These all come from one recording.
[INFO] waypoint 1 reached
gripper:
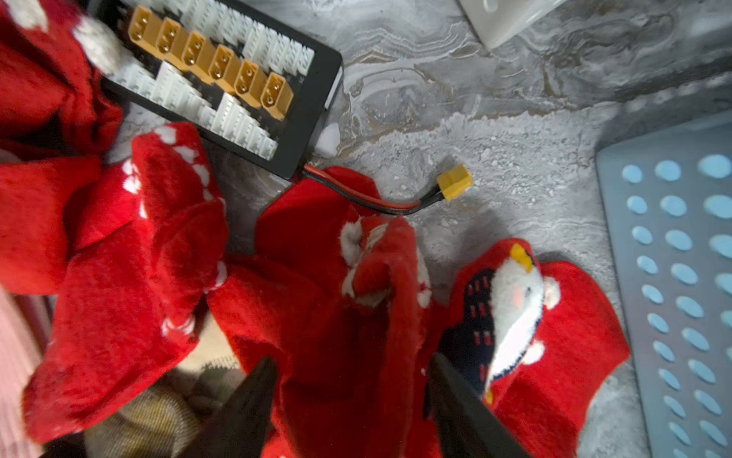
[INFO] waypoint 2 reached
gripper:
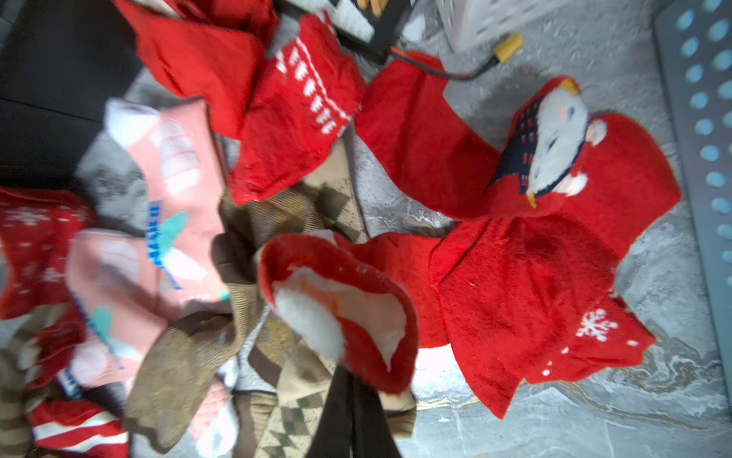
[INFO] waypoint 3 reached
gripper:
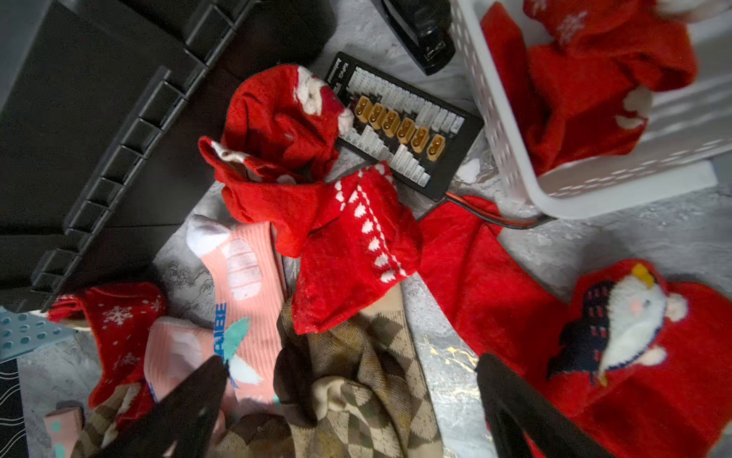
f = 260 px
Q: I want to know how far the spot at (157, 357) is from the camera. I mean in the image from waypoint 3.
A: 11.4 inches
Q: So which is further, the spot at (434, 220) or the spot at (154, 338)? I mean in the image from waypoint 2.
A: The spot at (154, 338)
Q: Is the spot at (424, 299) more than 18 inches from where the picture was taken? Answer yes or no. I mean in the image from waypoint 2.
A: No
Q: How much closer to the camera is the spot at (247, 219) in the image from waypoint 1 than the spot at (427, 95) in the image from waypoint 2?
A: 1.6 inches
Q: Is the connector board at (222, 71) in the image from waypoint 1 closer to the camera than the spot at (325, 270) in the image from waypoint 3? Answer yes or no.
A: Yes
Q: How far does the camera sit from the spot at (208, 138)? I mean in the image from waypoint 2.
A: 9.5 inches
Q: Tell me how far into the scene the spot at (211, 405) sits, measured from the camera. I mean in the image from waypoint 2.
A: 9.8 inches
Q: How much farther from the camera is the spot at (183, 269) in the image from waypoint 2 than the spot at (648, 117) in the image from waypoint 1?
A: 3.5 inches
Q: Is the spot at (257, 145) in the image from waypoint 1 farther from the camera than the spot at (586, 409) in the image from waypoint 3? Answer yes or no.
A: No
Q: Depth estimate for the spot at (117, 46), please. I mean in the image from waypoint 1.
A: 4.7 inches
